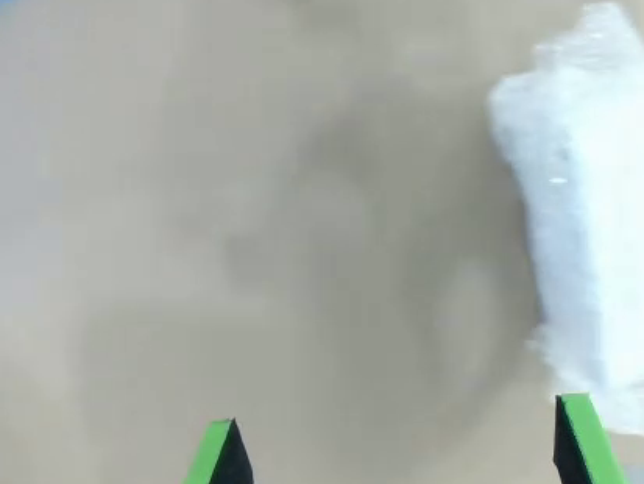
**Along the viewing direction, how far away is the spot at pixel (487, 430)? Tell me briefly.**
30.7 cm from the camera.

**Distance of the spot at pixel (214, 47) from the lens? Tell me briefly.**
The depth is 27.4 cm.

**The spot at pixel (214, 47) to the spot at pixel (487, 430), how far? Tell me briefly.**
25.9 cm or so.

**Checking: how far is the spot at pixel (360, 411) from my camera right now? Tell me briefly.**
Its depth is about 30.7 cm.

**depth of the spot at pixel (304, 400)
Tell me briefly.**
It's about 30.7 cm away.

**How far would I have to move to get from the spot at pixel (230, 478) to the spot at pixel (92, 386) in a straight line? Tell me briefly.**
Roughly 22.1 cm.

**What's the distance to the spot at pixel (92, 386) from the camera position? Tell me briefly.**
Looks like 31.2 cm.

